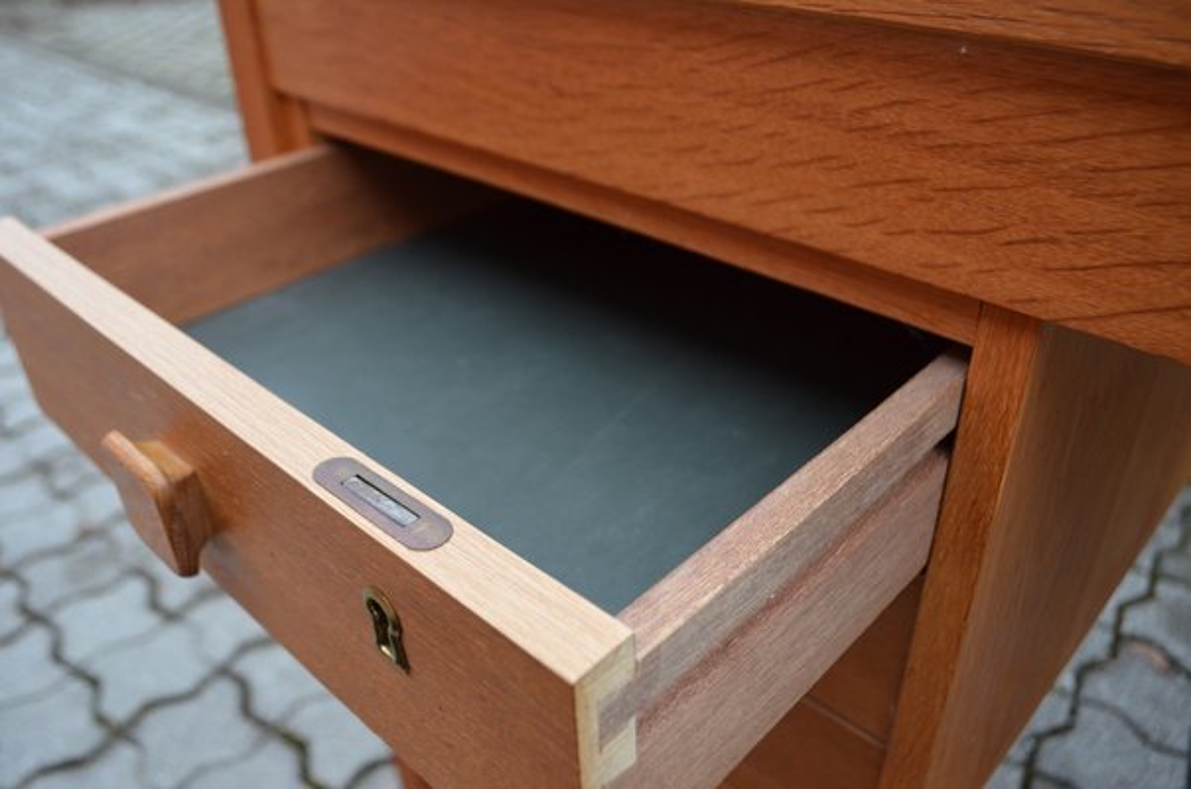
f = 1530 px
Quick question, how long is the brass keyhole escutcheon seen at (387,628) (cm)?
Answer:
2.6
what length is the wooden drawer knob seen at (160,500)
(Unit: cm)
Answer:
5.2
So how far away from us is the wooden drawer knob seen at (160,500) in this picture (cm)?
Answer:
48.8
